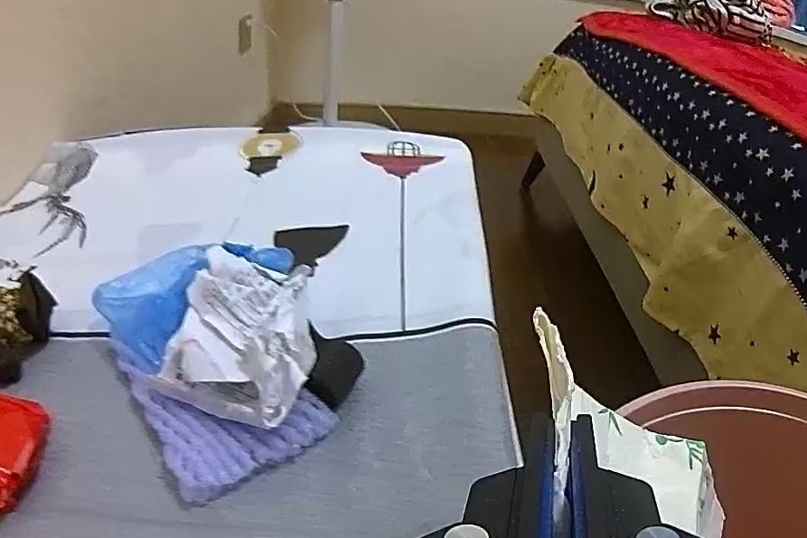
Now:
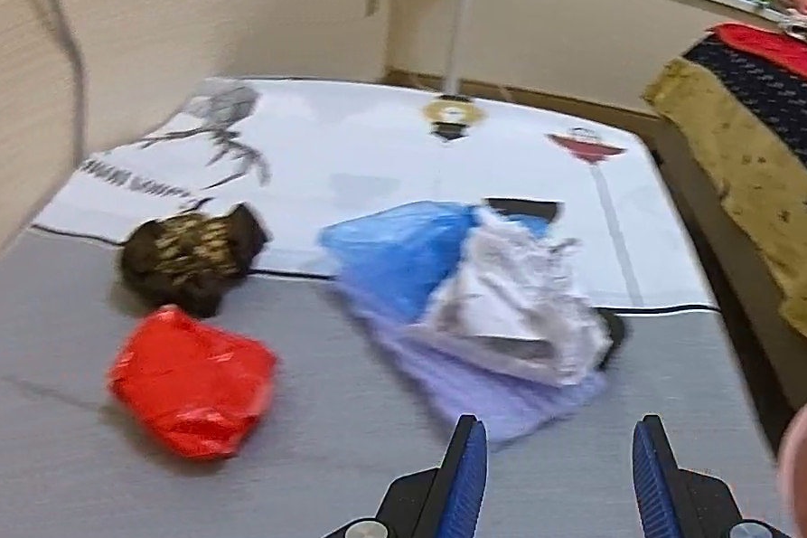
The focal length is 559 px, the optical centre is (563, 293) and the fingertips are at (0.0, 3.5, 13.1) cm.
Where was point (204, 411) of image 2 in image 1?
out of view
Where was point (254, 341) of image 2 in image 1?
[29, 403]
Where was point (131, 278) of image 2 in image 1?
out of view
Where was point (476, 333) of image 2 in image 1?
[196, 379]
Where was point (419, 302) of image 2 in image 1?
[161, 351]
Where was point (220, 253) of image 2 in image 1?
[12, 323]
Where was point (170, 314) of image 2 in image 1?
out of view
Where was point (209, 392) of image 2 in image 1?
out of view
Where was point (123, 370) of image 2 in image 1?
out of view
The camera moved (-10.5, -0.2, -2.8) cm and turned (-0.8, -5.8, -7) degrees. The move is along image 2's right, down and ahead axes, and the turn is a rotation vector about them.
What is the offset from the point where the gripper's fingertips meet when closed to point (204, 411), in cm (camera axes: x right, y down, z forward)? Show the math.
Same point in image 1: out of view, so can't triangulate
Depth by eye ≈ 18.2 cm
Right of the camera ≈ -14.0 cm
Down from the camera ≈ 4.6 cm
Offset = (right, down, depth) - fingertips = (-14.0, 4.6, 18.2) - (0.0, 3.5, 13.1) = (-14.0, 1.1, 5.1) cm
Would the fingertips close on that exact spot? no
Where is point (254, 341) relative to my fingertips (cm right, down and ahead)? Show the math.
Same point in image 1: (29, 403)
Lens distortion: too large to triangulate
Depth by eye ≈ 22.9 cm
Right of the camera ≈ -14.2 cm
Down from the camera ≈ 2.2 cm
Offset = (right, down, depth) - fingertips = (-14.2, 2.2, 22.9) - (0.0, 3.5, 13.1) = (-14.2, -1.3, 9.8) cm
Would the fingertips close on that exact spot? no
